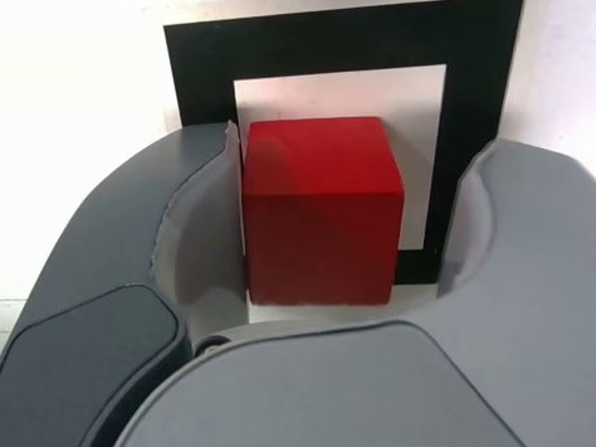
Seen from the camera, does reaching the black strip near x=468, y=34 from its left put the hand between the red cube near x=323, y=184 and the black strip near x=468, y=34?
yes
If someone who confuses left with right were asked to point at the object on the right here, which would they point at, the black strip near x=468, y=34 or the red cube near x=323, y=184?
the red cube
